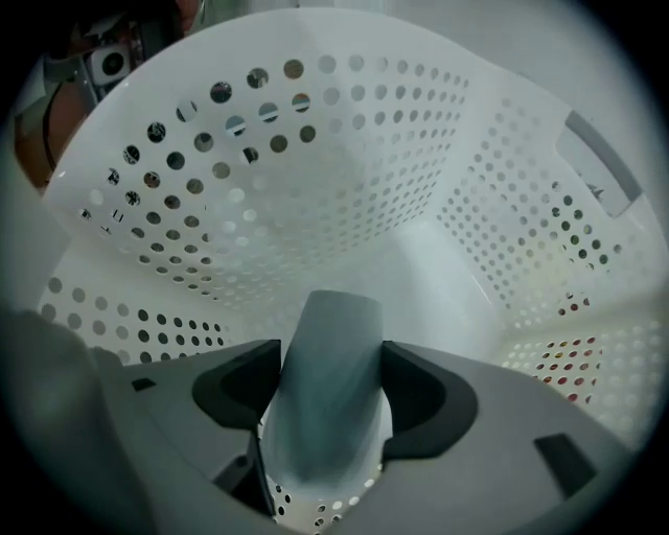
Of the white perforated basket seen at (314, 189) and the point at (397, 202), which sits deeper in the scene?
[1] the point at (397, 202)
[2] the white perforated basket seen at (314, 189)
[1] the point at (397, 202)
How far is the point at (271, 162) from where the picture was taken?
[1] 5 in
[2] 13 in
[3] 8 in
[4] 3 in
[4] 3 in
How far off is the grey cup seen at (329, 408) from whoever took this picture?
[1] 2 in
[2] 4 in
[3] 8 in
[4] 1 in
[1] 2 in
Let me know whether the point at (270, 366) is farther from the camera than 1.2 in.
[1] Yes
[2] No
[1] Yes
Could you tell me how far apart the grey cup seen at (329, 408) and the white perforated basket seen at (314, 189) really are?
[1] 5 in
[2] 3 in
[1] 5 in
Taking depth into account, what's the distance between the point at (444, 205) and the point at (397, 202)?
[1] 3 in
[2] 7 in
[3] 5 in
[1] 3 in
